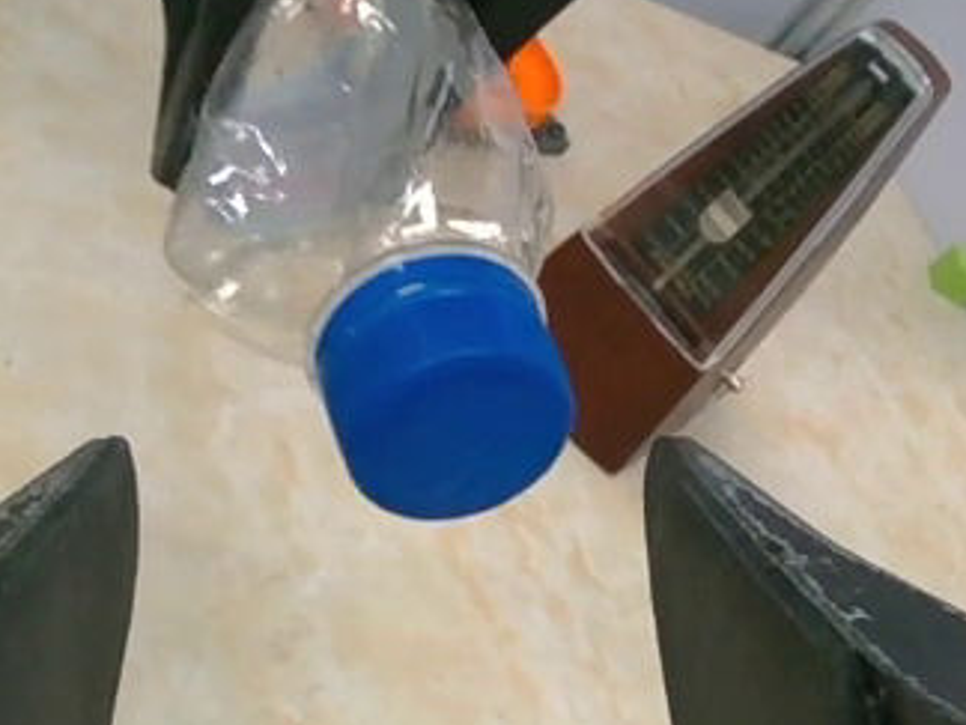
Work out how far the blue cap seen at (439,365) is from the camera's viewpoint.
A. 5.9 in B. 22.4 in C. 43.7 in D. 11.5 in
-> A.
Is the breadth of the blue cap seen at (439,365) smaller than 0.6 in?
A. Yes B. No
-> B.
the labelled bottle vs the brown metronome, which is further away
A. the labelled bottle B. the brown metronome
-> B.
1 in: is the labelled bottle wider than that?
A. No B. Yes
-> B.
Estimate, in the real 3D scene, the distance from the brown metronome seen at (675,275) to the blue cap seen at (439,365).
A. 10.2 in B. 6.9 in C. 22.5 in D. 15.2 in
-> D.
